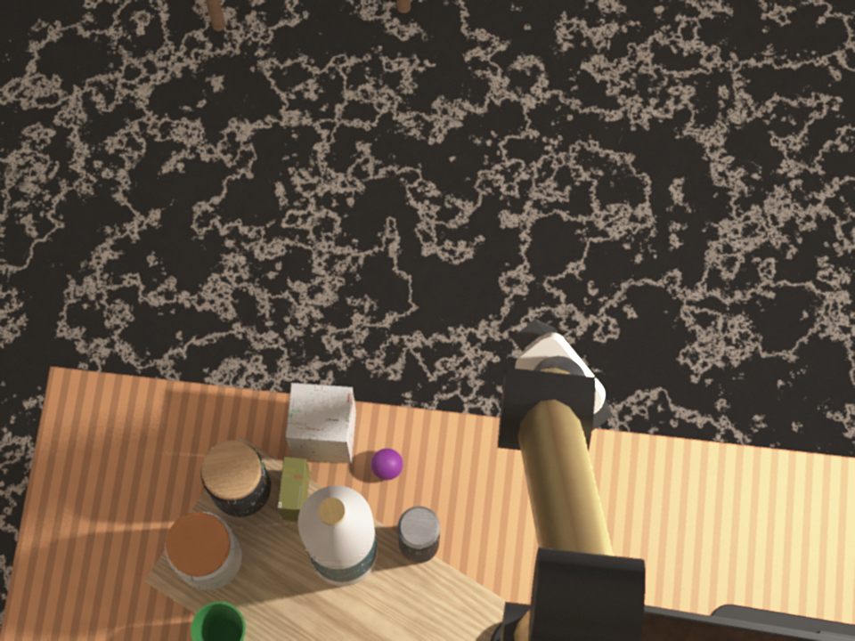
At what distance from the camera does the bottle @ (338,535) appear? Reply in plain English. Close to 1.90 m.
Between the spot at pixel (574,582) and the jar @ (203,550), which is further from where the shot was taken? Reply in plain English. The jar @ (203,550) is further away.
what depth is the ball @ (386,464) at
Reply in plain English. Around 2.16 m.
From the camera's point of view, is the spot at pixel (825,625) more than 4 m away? no
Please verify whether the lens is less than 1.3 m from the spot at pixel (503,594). no
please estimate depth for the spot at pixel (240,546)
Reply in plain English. The camera is 2.16 m from the spot at pixel (240,546).
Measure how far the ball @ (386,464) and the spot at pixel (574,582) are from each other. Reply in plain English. Somewhere around 0.86 m.
